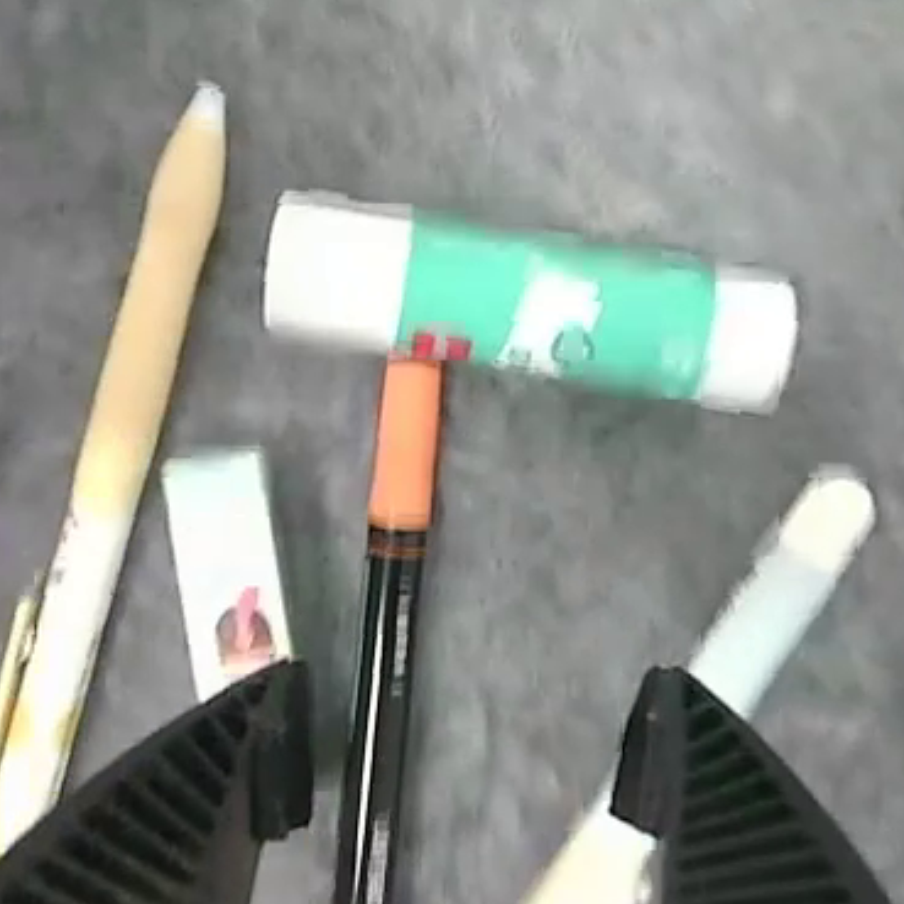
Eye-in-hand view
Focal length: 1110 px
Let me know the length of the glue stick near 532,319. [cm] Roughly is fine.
8 cm
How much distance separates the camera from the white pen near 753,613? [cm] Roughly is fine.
19 cm
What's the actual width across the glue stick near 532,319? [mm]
22 mm
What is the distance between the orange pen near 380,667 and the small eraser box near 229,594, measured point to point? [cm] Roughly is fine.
3 cm
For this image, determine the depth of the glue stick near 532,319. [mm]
172 mm
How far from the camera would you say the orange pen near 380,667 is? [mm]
186 mm
